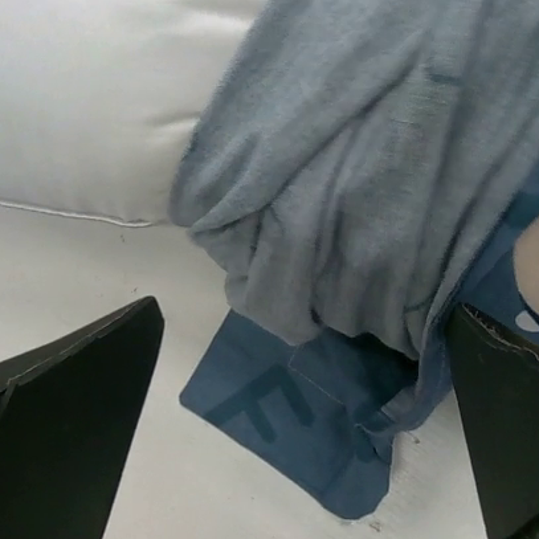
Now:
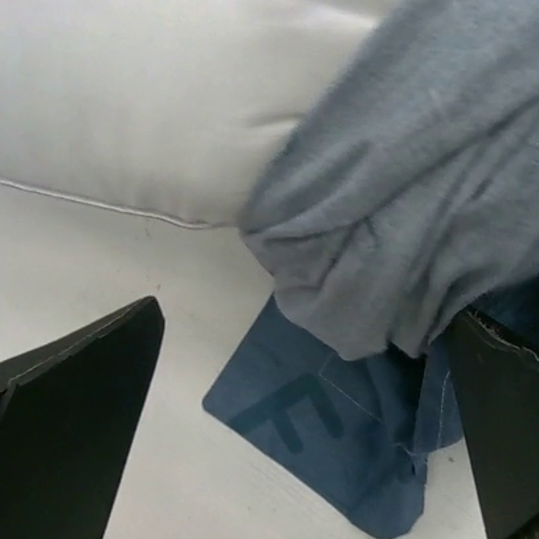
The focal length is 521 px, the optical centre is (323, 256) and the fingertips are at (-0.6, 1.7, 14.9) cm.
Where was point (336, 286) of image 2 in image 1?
[257, 273]
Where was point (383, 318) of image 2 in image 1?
[302, 300]
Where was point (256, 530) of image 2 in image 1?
[235, 518]
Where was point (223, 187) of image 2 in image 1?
[145, 185]
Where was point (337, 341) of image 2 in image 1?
[272, 325]
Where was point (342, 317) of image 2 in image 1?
[269, 302]
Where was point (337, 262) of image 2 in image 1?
[256, 250]
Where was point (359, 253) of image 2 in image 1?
[269, 239]
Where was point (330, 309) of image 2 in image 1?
[257, 295]
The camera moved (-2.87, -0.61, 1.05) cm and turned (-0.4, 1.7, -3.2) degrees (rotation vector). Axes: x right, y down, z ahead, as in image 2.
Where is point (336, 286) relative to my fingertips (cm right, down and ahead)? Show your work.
Match in image 1: (257, 273)
Lens distortion: small
Corrected for the turn = (257, 273) rotated by (0.4, -1.7, 3.2) degrees = (241, 265)
Parallax in x = 241 - 336 = -95 px
Pixels from centre = 241 - 323 = -82 px
Depth = (focal length × move right - pixels from centre × move ahead) / parallax = (521 × (-2.87) - (-82) × 1.05) / (-95) = (-1495.27 - (-86.1)) / (-95) = -1409.17 / (-95) = 14.8 cm
Right of the camera = (x - centre x) × depth / focal length = (336 - 323) × 14.8 / 521 = 0.4 cm
Down from the camera = (y - centre y) × depth / focal length = (286 - 256) × 14.8 / 521 = 0.9 cm
Offset = (right, down, depth) - fingertips = (0.4, 0.9, 14.8) - (-0.6, 1.7, 14.9) = (1.0, -0.8, -0.1) cm
Is that point where the fingertips would close? maybe
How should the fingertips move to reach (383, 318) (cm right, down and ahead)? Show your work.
Match in image 1: (302, 300)
Lens distortion: small
Corrected for the turn = (302, 300) rotated by (0.4, -1.7, 3.2) degrees = (284, 295)
Parallax in x = 284 - 383 = -99 px
Pixels from centre = 284 - 323 = -39 px
Depth = (focal length × move right - pixels from centre × move ahead) / parallax = (521 × (-2.87) - (-39) × 1.05) / (-99) = (-1495.27 - (-40.95)) / (-99) = -1454.32 / (-99) = 14.7 cm
Right of the camera = (x - centre x) × depth / focal length = (383 - 323) × 14.7 / 521 = 1.7 cm
Down from the camera = (y - centre y) × depth / focal length = (318 - 256) × 14.7 / 521 = 1.7 cm
Offset = (right, down, depth) - fingertips = (1.7, 1.7, 14.7) - (-0.6, 1.7, 14.9) = (2.3, 0.0, -0.2) cm
Is that point where the fingertips would close? maybe
